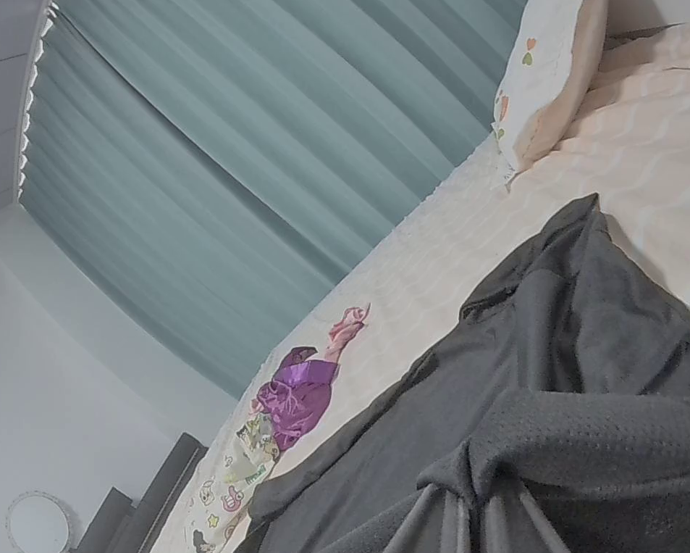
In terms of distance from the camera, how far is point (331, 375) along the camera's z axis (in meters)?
0.662

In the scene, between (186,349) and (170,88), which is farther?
(186,349)

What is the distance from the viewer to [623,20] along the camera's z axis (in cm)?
47.6

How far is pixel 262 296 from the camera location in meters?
2.346

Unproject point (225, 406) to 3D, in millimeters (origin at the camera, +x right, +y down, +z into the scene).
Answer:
(-1008, 1036, 3050)

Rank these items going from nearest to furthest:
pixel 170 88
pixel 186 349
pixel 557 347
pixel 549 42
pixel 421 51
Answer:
pixel 557 347 < pixel 549 42 < pixel 421 51 < pixel 170 88 < pixel 186 349

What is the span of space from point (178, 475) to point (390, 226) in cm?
235.3

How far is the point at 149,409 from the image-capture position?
2777 mm

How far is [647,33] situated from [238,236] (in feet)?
6.702

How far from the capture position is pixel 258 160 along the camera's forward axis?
6.101ft

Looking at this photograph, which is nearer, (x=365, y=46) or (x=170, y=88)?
(x=365, y=46)

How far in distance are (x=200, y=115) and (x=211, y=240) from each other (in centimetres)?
71.6

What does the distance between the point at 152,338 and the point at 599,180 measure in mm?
3352

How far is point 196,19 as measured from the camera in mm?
1596

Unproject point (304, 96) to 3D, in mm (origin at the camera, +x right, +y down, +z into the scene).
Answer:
(-208, -783, 1609)

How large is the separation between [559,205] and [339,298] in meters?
0.983

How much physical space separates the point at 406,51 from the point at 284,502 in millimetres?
1533

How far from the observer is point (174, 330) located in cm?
291.8

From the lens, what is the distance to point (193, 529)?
599mm

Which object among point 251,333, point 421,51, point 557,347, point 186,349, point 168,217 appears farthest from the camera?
point 186,349

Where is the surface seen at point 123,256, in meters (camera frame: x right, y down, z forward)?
(-1.611, -0.140, 2.668)

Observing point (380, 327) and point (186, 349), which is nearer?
point (380, 327)

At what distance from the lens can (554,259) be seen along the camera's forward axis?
0.266m
